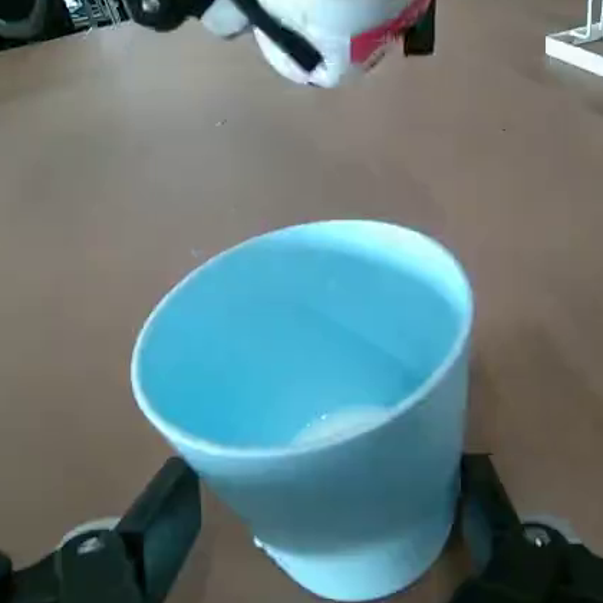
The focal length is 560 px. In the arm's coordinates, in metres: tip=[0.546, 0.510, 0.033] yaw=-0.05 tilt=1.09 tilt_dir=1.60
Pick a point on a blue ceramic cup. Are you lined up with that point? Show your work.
Blue ceramic cup: at (299, 368)
Where the gripper would land if it went straight down: (350, 522)
Error right in the image ~ -0.008 m
Error up in the image ~ 0.027 m
Image right, in the arm's axes = (cos(yaw), sin(yaw)) = (cos(-0.05), sin(-0.05)) = (0.999, -0.050)
Image up, in the arm's axes = (-sin(yaw), cos(yaw)) = (0.050, 0.999)
Move = error right * image right + error up * image up = -0.008 * (0.999, -0.050) + 0.027 * (0.050, 0.999) = (-0.007, 0.027) m
Target = tip + move = (0.546, 0.510) + (-0.007, 0.027) = (0.539, 0.537) m
Length of the move = sqrt((-0.007)**2 + 0.027**2) = 0.028 m
Lined up (within 0.02 m)? 0.028 >= 0.02, so no
